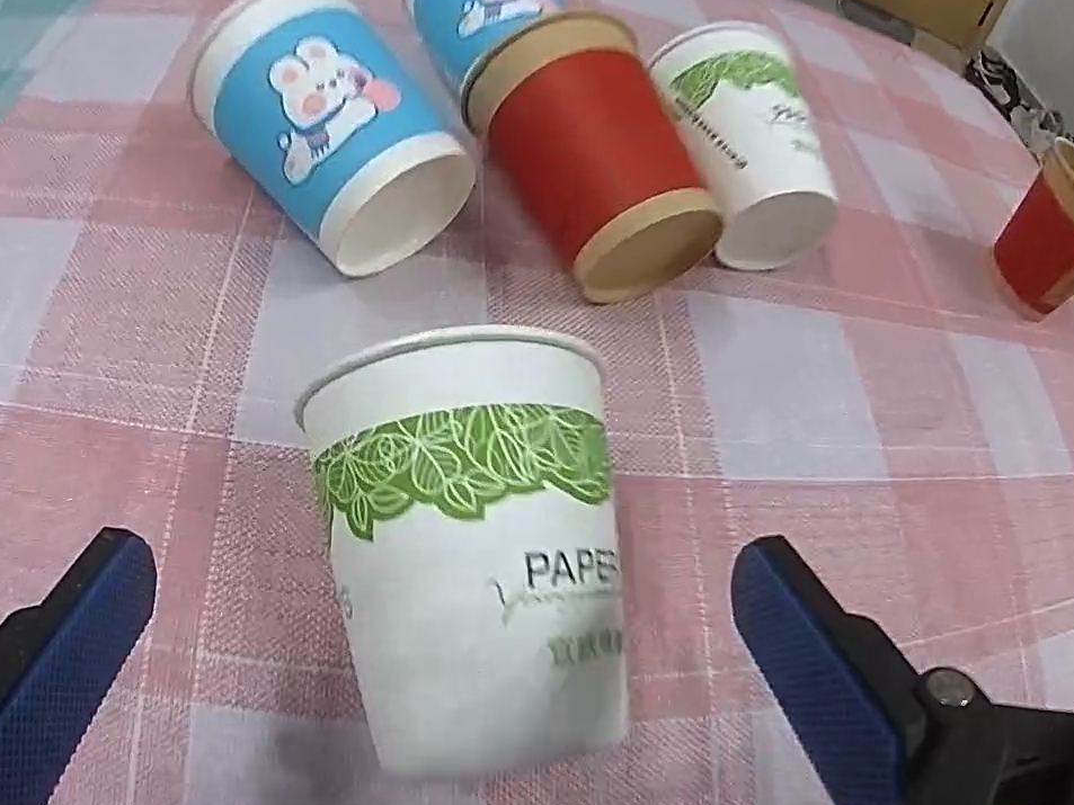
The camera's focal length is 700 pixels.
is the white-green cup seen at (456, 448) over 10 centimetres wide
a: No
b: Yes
a
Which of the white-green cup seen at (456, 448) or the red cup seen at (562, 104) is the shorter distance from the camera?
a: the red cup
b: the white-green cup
b
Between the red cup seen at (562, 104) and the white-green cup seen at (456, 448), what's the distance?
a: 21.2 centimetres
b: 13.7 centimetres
b
